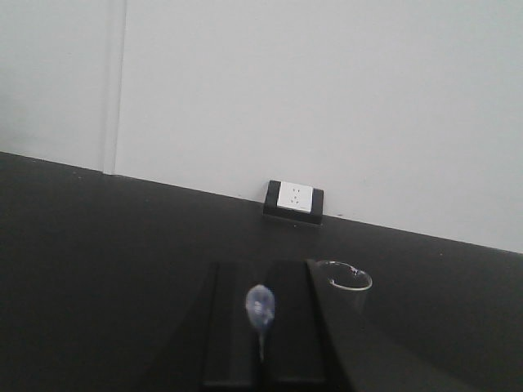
Q: How wide must the gripper open to fit around the white wall socket seen at (295,196), in centimeters? Round it.
A: about 8 cm
Q: How far from the camera would you say the white wall socket seen at (295,196) is, in centimeters? Round it.
A: about 102 cm
